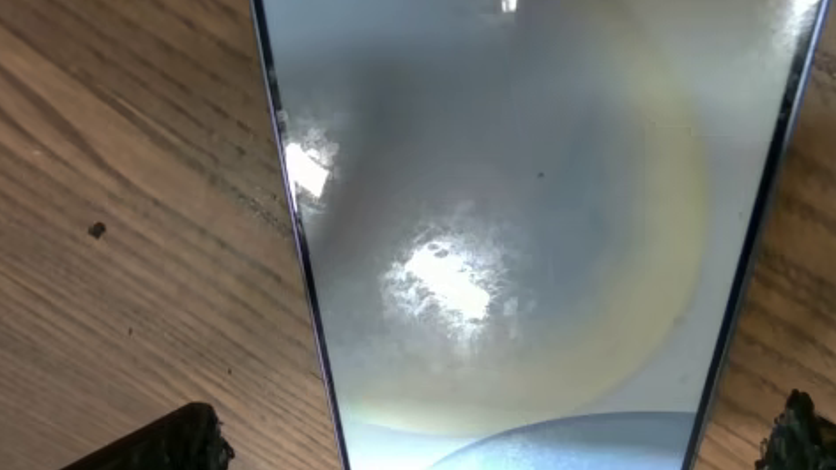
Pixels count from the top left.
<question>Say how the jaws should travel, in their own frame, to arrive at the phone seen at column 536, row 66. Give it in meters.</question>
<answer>It's 0.005 m to the right, 0.058 m up and 0.010 m forward.</answer>
